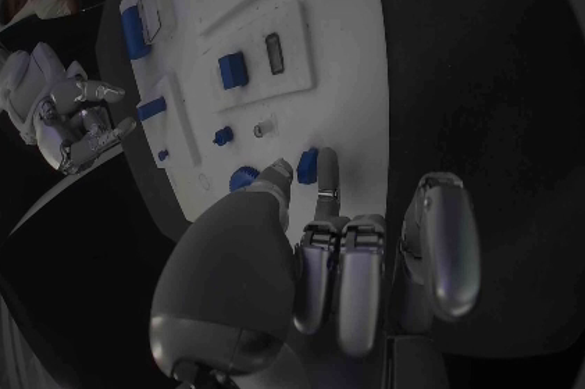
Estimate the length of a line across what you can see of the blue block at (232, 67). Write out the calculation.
Actual size ≈ 2.2 cm
Edges: (229, 54), (237, 86)
Apparent size = sqrt((237 - 229)^2 + (86 - 54)^2) = 33 px
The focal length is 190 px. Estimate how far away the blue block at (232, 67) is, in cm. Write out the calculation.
Distance = focal length * actual size / apparent size = 190 * 2.2 / 33 = 12.7 cm
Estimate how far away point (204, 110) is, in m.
0.200
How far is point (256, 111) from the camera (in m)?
0.168
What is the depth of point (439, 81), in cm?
9.1
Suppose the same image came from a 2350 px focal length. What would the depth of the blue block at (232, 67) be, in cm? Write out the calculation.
Distance = focal length * actual size / apparent size = 2350 * 2.2 / 33 = 156.7 cm
